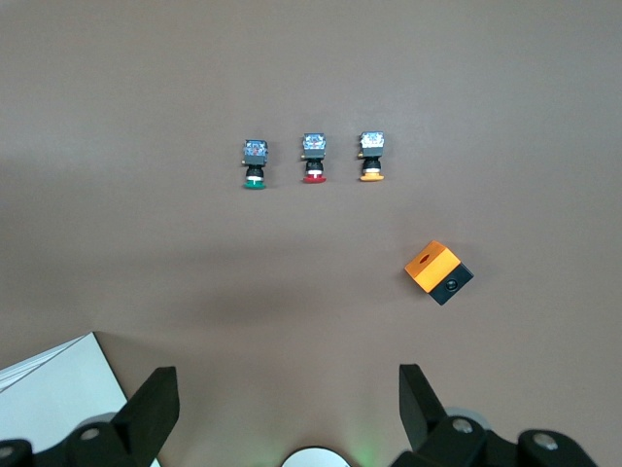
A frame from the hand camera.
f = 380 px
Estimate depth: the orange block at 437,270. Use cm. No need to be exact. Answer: It's 59 cm away.
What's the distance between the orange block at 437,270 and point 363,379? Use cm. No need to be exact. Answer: Best guess: 26 cm.
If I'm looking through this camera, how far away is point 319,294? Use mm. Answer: That's 681 mm.
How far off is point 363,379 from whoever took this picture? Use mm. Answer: It's about 705 mm away.
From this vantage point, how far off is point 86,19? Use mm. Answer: It's roughly 618 mm from the lens.
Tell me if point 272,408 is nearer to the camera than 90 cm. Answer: Yep
